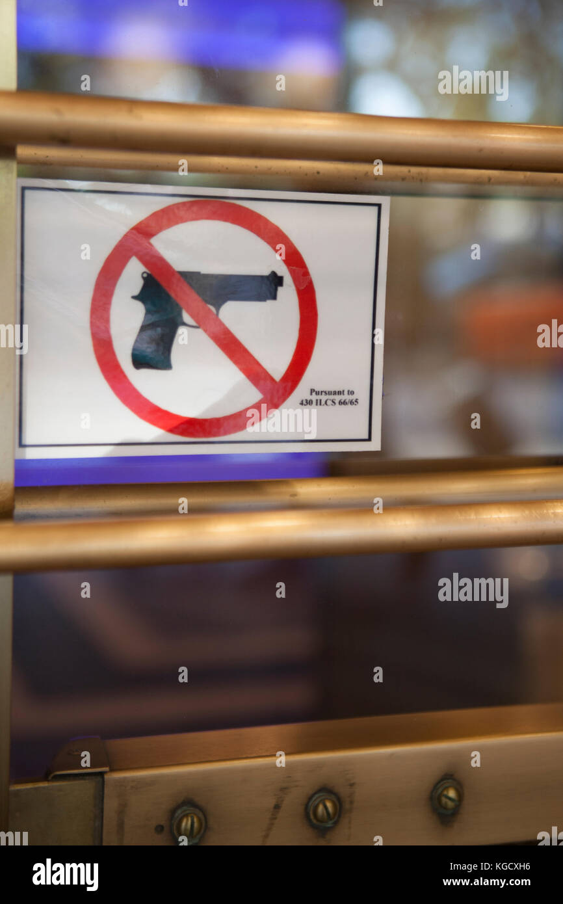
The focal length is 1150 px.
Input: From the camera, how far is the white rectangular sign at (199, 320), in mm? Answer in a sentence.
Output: The white rectangular sign at (199, 320) is at a depth of 460 mm.
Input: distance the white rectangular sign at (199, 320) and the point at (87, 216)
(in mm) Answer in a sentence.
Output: As the crow flies, the white rectangular sign at (199, 320) to the point at (87, 216) is 59 mm.
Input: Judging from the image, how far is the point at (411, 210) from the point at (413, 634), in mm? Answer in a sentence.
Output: From the point at (411, 210) to the point at (413, 634) it is 183 mm.
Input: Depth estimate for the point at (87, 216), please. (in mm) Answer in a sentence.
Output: The z-distance from the camera to the point at (87, 216) is 446 mm.
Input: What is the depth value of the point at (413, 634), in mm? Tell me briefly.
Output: The scene depth at the point at (413, 634) is 509 mm.
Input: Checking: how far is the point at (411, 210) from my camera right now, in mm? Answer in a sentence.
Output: From the viewpoint of this photo, the point at (411, 210) is 479 mm away.
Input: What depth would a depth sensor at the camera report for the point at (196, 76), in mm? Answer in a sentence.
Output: Looking through the camera, the point at (196, 76) is about 456 mm away.
